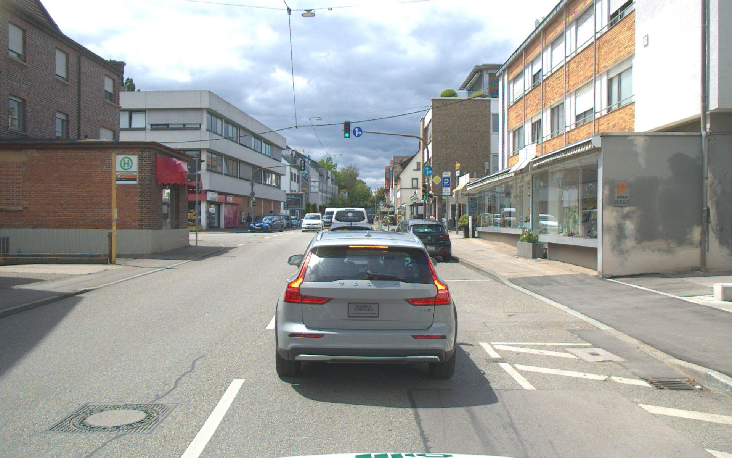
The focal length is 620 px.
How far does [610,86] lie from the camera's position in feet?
71.8

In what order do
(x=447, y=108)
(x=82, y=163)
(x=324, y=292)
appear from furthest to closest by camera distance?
(x=447, y=108)
(x=82, y=163)
(x=324, y=292)

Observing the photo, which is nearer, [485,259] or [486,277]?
[486,277]

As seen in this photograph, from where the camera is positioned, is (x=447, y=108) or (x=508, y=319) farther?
(x=447, y=108)

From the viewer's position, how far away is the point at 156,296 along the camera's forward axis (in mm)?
13084

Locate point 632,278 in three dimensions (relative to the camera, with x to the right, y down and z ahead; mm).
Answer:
(6281, 1210, 14829)

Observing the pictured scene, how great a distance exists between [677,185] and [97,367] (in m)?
13.8

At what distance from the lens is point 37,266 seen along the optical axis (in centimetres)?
1992

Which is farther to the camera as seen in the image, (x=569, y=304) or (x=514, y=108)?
(x=514, y=108)

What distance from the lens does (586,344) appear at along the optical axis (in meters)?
8.29

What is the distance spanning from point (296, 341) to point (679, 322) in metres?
6.67

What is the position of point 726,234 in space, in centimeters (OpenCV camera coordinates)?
(881, 22, 1528)

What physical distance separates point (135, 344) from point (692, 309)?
350 inches

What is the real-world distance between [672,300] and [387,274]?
6828mm

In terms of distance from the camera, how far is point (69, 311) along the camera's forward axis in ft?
37.0

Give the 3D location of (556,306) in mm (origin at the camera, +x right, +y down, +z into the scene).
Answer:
(3534, 1475, 11776)

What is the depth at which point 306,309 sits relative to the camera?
5682mm

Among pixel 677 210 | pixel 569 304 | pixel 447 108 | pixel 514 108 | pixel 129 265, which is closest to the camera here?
pixel 569 304

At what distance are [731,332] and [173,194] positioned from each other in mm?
23864

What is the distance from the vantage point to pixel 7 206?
2401cm

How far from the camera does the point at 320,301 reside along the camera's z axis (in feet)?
18.7

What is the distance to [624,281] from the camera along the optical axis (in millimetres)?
14313

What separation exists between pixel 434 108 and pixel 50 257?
119 feet
